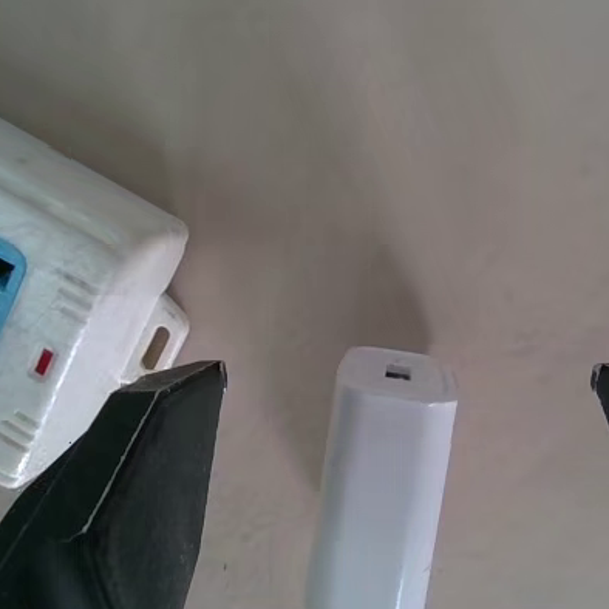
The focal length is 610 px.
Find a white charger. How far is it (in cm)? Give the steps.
Position in the image: (384, 489)
Edge pixels: (322, 483), (441, 501)
Span in pixels = √((441 − 322)² + (501 − 483)²) = 120 px
Real span ≈ 2.3 cm
Distance from the camera = focal length × real span ÷ span in pixels = 610 × 2.3 ÷ 120 = 11.7 cm
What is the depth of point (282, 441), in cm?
14.8
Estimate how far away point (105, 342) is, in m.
0.12
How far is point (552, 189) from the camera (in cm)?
13.4
